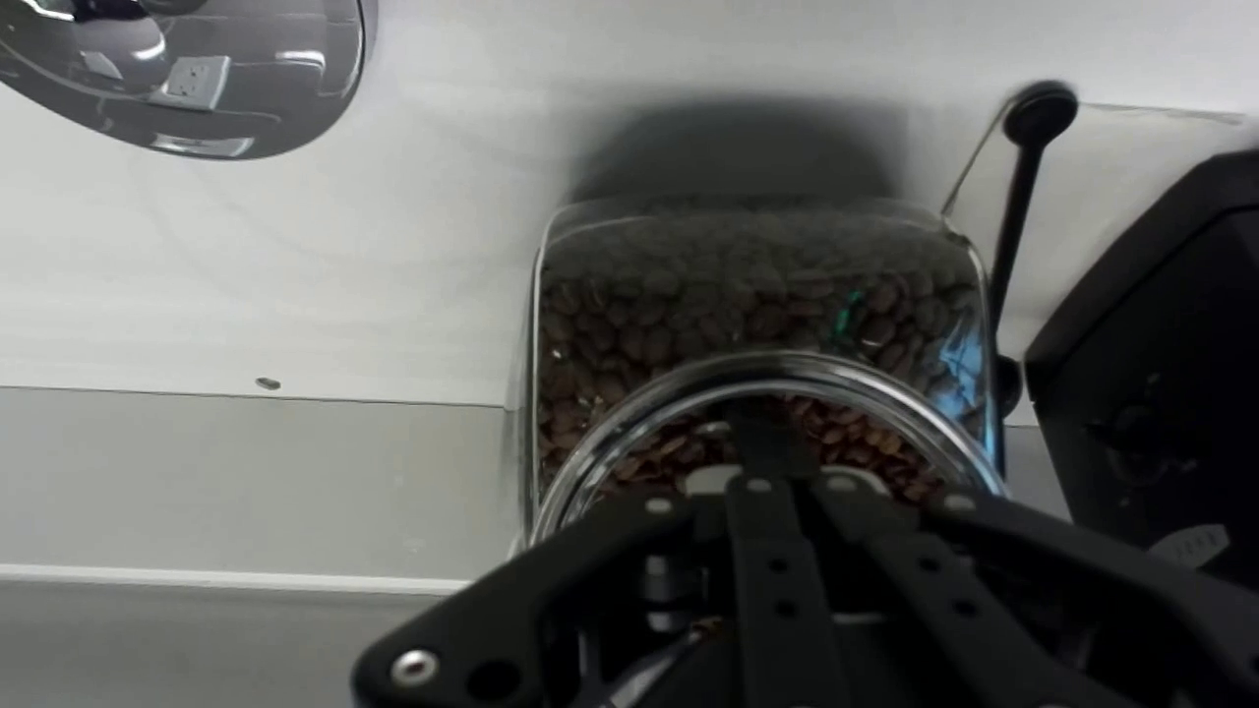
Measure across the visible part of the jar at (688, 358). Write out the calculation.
Real size ≈ 13.0 cm
Edge pixels: (519, 376), (991, 327)
Size in pixels = √((991 − 519)² + (376 − 327)²) = 475 px
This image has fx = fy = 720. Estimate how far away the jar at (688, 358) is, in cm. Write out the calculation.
Depth = focal length × real size ÷ size in pixels = 720 × 13.0 ÷ 475 = 19.7 cm
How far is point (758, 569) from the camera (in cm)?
9.6
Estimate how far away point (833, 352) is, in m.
0.185
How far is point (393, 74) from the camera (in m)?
0.230
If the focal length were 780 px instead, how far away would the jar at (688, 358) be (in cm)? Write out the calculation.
Depth = focal length × real size ÷ size in pixels = 780 × 13.0 ÷ 475 = 21.3 cm
